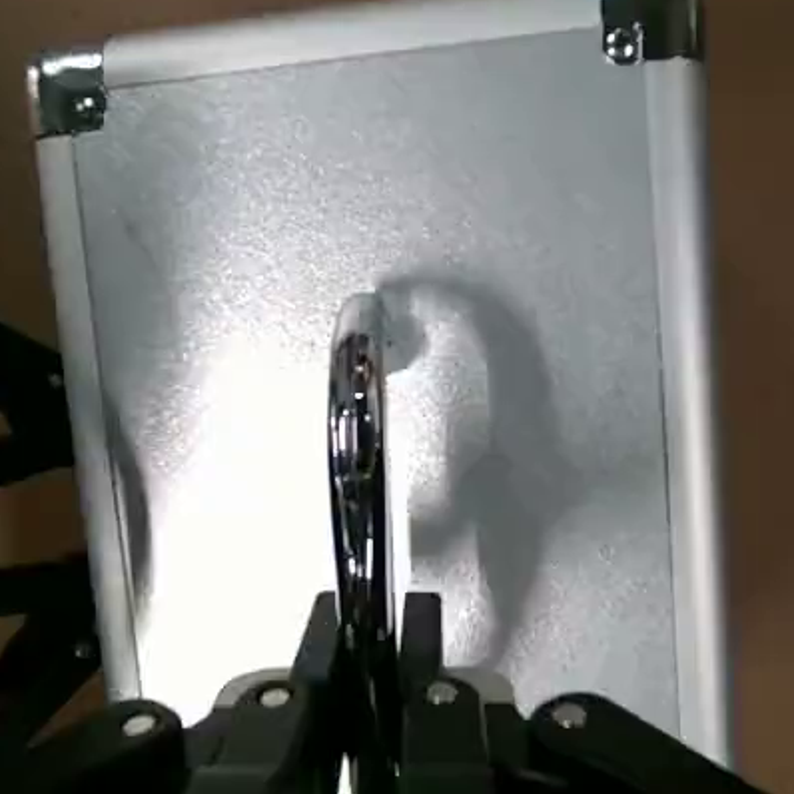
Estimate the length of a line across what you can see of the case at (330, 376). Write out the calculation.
Real size ~ 14.8 cm
Opposite edges: (68, 386), (710, 362)
Size in the image = sqrt((710 - 68)**2 + (386 - 362)**2) = 642 px
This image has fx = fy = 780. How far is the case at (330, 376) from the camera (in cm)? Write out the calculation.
Depth = focal length * real size / size in the image = 780 * 14.8 / 642 = 18.0 cm
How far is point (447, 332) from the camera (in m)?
0.17
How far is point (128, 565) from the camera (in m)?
0.19
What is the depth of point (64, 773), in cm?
9.3
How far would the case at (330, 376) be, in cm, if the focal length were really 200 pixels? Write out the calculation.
Depth = focal length * real size / size in the image = 200 * 14.8 / 642 = 4.6 cm
